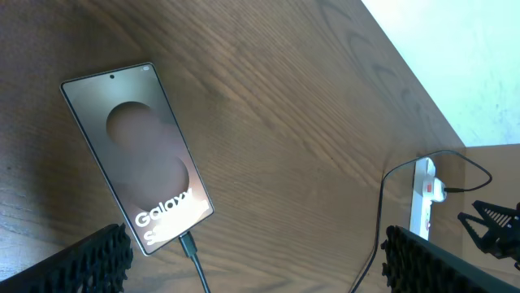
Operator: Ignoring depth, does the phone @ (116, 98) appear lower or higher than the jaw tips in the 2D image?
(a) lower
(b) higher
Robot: (b) higher
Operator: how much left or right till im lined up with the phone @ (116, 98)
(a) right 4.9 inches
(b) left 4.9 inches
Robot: (b) left 4.9 inches
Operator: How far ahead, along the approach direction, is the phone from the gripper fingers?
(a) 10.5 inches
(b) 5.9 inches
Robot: (b) 5.9 inches
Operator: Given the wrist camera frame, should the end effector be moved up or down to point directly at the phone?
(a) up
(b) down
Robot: (a) up
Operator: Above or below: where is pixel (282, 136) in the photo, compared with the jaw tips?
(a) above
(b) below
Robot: (a) above
